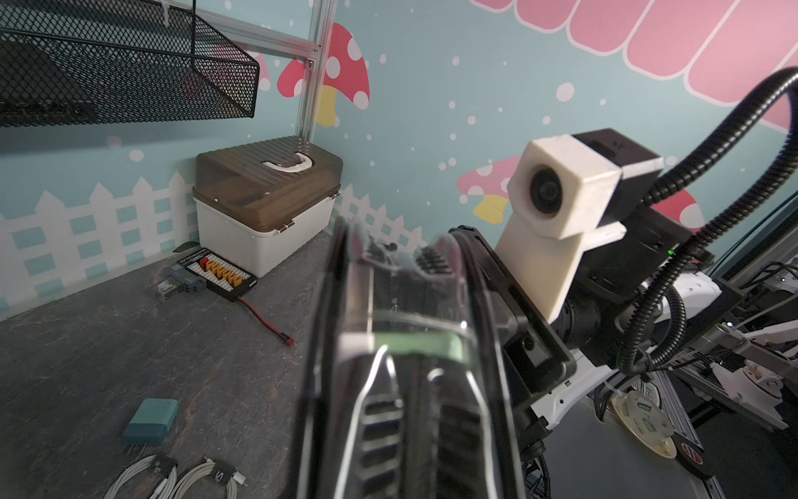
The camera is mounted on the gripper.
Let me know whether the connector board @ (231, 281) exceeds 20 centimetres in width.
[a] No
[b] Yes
[a]
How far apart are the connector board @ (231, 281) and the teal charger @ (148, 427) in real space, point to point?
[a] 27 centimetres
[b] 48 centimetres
[a]
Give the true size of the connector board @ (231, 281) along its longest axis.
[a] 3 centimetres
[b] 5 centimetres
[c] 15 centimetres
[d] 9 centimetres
[c]
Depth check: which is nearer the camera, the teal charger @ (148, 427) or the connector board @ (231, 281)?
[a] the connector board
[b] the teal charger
[b]
